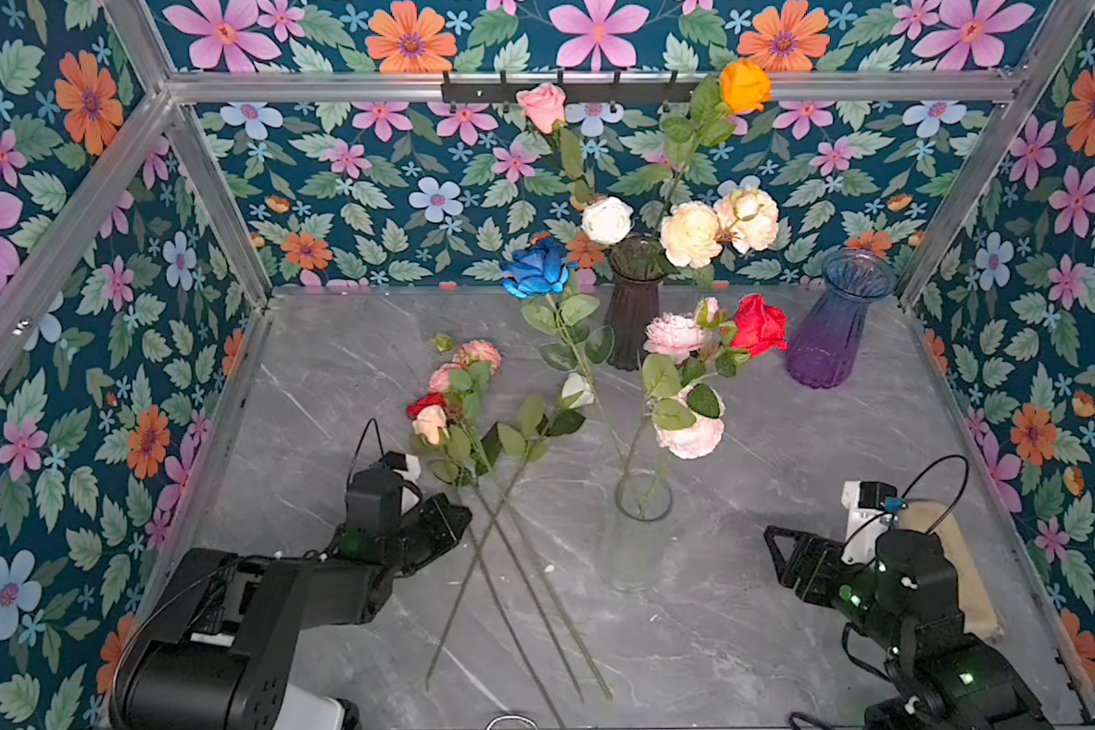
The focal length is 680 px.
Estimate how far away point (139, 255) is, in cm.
93.0
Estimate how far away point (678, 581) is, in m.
0.897
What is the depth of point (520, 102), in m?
0.856
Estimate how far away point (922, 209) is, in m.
1.134
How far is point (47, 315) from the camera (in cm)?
76.1
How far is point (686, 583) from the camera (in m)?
0.896
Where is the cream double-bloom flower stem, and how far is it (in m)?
(694, 232), 0.776 m
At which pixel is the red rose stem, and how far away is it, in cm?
(760, 327), 59.5 cm
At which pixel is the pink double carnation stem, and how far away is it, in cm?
(686, 414), 64.0 cm
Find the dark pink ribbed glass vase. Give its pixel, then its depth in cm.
(634, 265), 93.0 cm
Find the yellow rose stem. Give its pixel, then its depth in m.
(744, 84), 0.861 m
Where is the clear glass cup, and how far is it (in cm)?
(642, 506), 79.2 cm
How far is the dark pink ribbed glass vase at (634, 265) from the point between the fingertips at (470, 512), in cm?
40.9
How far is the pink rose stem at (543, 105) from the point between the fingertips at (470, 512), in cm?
54.8
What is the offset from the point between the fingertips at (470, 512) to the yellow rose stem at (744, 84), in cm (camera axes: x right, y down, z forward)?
35.7, -56.1, -7.8
